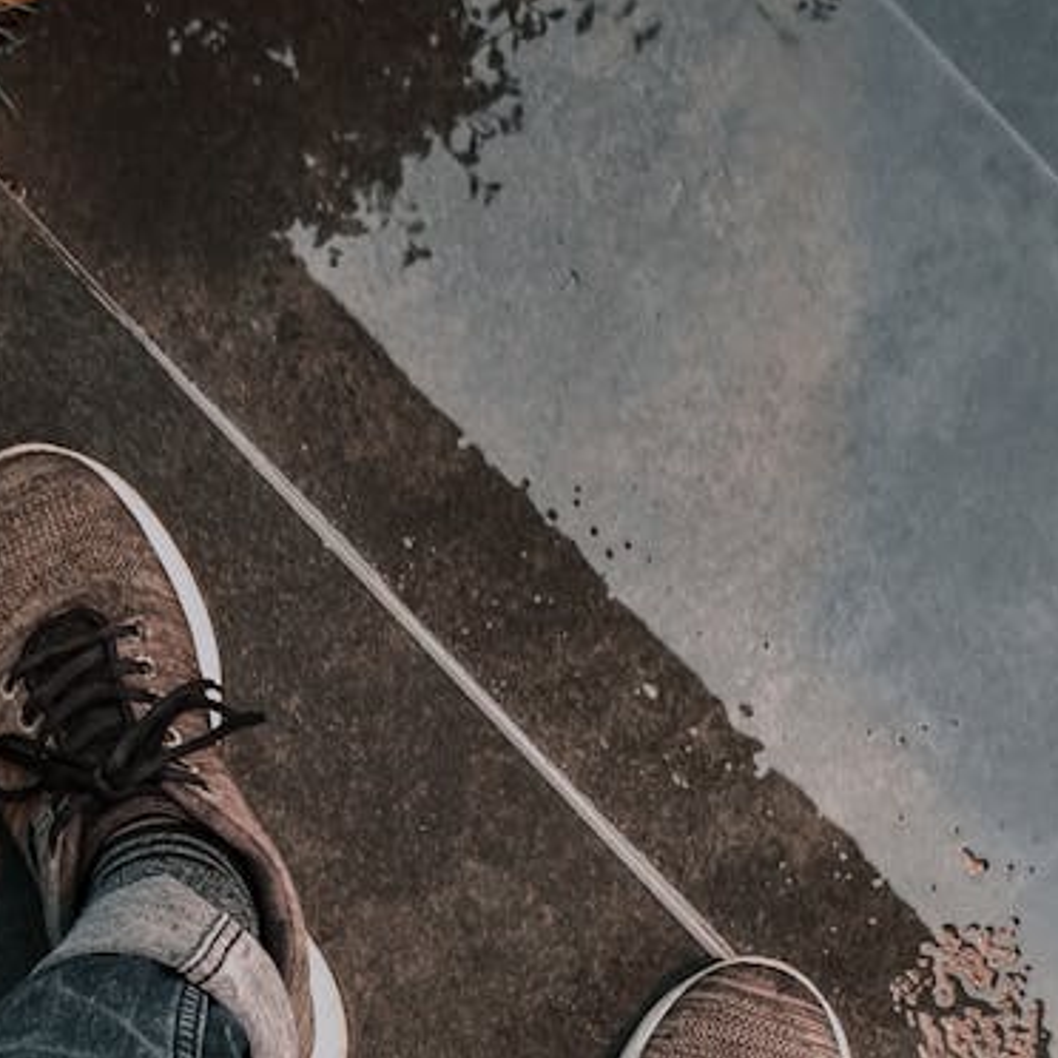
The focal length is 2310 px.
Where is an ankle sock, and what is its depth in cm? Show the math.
Pixel: (180, 868)
Edge pixels: (106, 848), (254, 891)
Apparent span = √((254 - 106)² + (891 - 848)²) = 154 px
Real span ≈ 5.9 cm
Depth = focal length × real span / apparent span = 2310 × 5.9 / 154 = 88.5 cm
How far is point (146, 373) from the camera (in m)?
0.931
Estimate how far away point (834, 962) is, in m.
0.958
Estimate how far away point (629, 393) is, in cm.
94.4
